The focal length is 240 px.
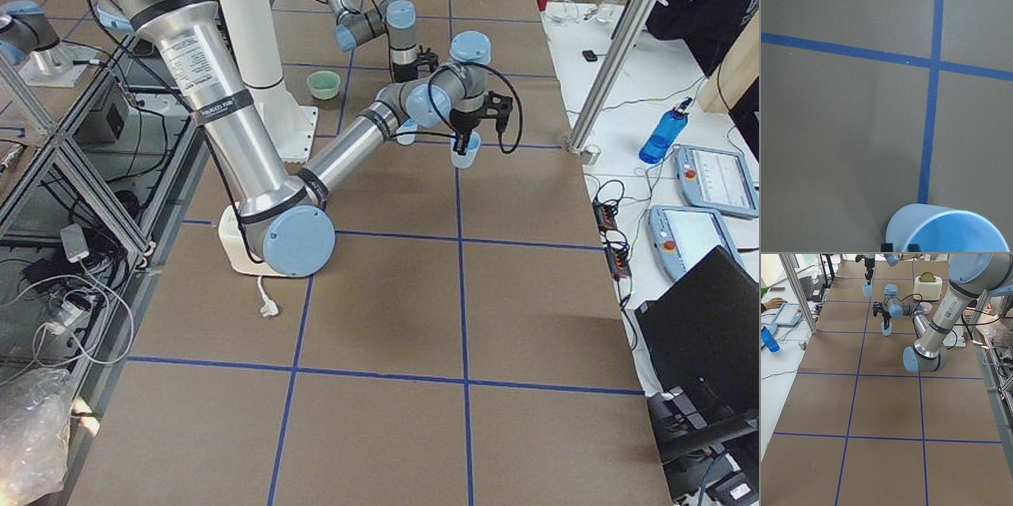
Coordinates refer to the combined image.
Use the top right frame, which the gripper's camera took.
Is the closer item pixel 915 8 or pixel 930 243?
pixel 930 243

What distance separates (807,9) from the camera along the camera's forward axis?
0.23 metres

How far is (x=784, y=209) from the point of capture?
21.5cm

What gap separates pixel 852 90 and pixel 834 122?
3.6 cm

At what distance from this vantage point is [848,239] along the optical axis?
0.22 m

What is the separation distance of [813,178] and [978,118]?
0.17 metres

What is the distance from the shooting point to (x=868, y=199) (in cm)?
22.6

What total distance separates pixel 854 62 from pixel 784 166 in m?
0.12

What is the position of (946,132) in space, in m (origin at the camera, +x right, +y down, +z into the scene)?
(0.059, 0.007, 0.244)

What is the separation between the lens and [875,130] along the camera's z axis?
233 millimetres

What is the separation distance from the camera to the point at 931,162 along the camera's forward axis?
0.24 meters

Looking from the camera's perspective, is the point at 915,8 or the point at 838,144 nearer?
the point at 838,144

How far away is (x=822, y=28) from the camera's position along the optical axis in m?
0.23

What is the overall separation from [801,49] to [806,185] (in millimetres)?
127

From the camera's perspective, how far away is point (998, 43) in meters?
0.26

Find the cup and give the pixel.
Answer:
(951,231)

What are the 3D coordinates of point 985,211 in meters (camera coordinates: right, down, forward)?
(0.098, 0.085, 0.243)
